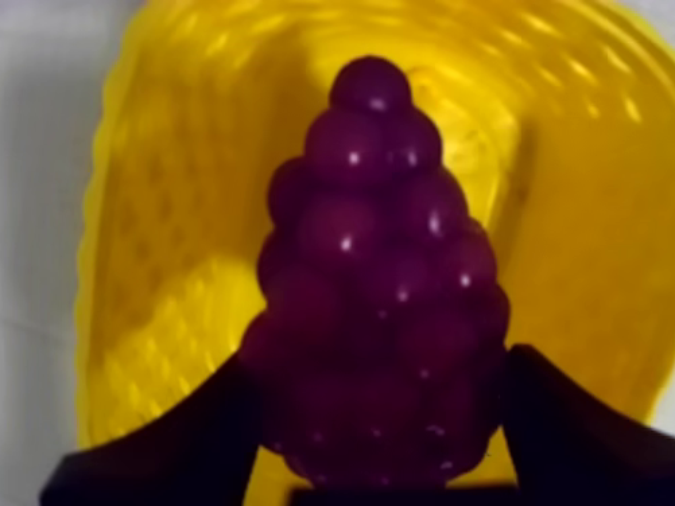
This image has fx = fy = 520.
For this image, is pixel (301, 246) less than 53 mm away from the camera? -> No
Which one is more distant from the lens: pixel (193, 318) or pixel (70, 298)? -> Pixel (70, 298)
distance pixel (193, 318) and pixel (18, 353) -> 157 mm
How far is pixel (18, 353) from where the picture was taken? -> 289 mm
